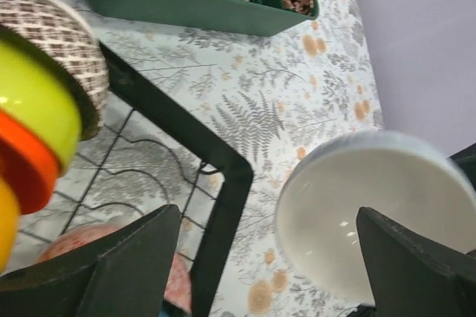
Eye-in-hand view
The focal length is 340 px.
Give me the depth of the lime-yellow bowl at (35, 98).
7.3 in
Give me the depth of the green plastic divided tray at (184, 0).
13.1 in
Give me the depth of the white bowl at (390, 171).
7.0 in
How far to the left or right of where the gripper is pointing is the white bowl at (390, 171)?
2.5 in to the right
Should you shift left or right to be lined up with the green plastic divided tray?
Left
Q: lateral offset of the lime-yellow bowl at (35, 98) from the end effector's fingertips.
5.1 in to the left
